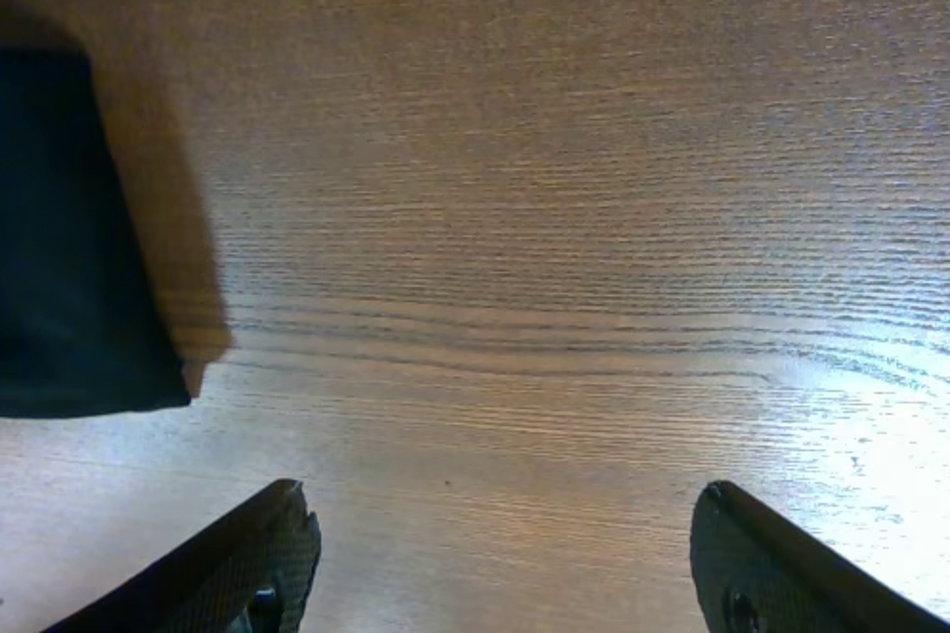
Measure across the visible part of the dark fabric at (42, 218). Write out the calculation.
Physical size ≈ 15.1 cm
Edge pixels: (42, 52), (42, 415)
Size in pixels = 415 - 52 = 363 px
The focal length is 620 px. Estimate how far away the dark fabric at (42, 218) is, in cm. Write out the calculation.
Distance from the camera = focal length · physical size / size in pixels = 620 · 15.1 / 363 = 25.8 cm
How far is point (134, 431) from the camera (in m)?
0.313
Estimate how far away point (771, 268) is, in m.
0.205
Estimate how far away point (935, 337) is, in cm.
20.2
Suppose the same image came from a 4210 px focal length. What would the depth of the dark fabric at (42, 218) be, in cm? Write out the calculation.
Distance from the camera = focal length · physical size / size in pixels = 4210 · 15.1 / 363 = 175.1 cm
